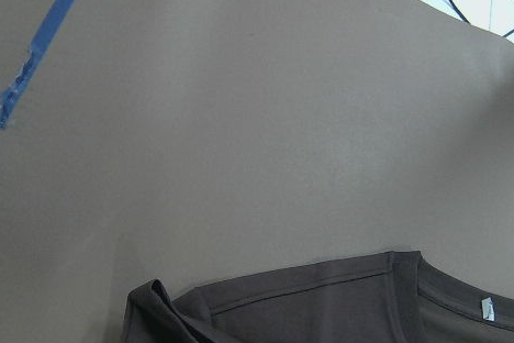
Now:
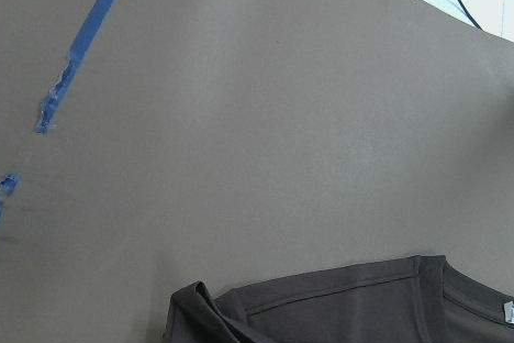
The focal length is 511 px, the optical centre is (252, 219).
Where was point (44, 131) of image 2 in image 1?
[3, 126]
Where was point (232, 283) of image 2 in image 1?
[197, 281]
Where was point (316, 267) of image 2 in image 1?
[286, 265]
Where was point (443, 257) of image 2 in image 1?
[418, 253]
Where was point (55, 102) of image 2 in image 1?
[15, 97]
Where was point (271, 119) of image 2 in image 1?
[241, 113]
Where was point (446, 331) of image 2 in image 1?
[421, 330]
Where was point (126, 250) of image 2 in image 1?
[86, 248]
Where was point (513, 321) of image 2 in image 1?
[491, 318]
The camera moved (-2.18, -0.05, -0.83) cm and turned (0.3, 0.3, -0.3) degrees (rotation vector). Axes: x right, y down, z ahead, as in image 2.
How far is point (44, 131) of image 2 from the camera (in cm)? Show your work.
Same point in image 1: (3, 126)
Lens distortion: small
Corrected for the turn = (3, 126) rotated by (-0.3, -0.3, 0.3) degrees = (0, 127)
Parallax in x = 0 − 44 = -44 px
Pixels from centre = 0 − 252 = -252 px
Depth = (focal length × move right − pixels from centre × move ahead) ÷ parallax = (511 × (-2.18) − (-252) × (-0.83)) ÷ (-44) = (-1113.98 − 209.16) ÷ (-44) = -1323.14 ÷ (-44) = 30.1 cm
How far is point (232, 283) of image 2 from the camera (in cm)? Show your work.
Same point in image 1: (197, 281)
Lens distortion: small
Corrected for the turn = (197, 281) rotated by (-0.3, -0.3, 0.3) degrees = (194, 283)
Parallax in x = 194 − 232 = -38 px
Pixels from centre = 194 − 252 = -58 px
Depth = (focal length × move right − pixels from centre × move ahead) ÷ parallax = (511 × (-2.18) − (-58) × (-0.83)) ÷ (-38) = (-1113.98 − 48.14) ÷ (-38) = -1162.12 ÷ (-38) = 30.6 cm
